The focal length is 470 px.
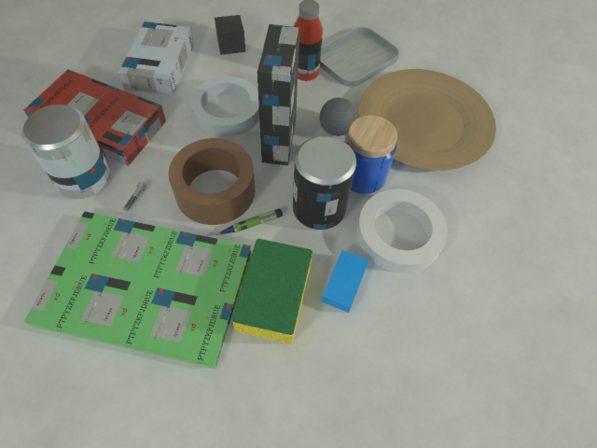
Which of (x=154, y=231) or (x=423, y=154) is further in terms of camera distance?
(x=423, y=154)

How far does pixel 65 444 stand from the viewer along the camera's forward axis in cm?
48.5

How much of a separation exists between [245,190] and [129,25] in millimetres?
457

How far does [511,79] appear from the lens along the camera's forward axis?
0.801 m

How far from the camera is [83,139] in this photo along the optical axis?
575 mm

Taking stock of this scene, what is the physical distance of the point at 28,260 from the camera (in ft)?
1.943

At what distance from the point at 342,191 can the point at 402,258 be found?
114 mm

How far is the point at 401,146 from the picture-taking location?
2.306ft

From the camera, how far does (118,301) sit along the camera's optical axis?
553 millimetres

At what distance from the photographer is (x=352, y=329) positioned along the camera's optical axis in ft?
1.838

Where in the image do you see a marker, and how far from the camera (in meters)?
(253, 221), 0.621 meters

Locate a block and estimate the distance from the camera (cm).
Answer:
(344, 281), 57.2 cm

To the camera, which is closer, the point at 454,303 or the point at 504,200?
the point at 454,303

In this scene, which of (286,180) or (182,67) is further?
(182,67)

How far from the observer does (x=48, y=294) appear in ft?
1.821

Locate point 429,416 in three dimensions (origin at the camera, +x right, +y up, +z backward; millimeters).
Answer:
(143, -211, -511)

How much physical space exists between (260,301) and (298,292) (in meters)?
0.045

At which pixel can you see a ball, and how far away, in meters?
[338,116], 0.674 meters

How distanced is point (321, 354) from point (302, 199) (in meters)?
0.187

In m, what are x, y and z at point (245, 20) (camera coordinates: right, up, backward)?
(-0.097, 0.375, -0.861)
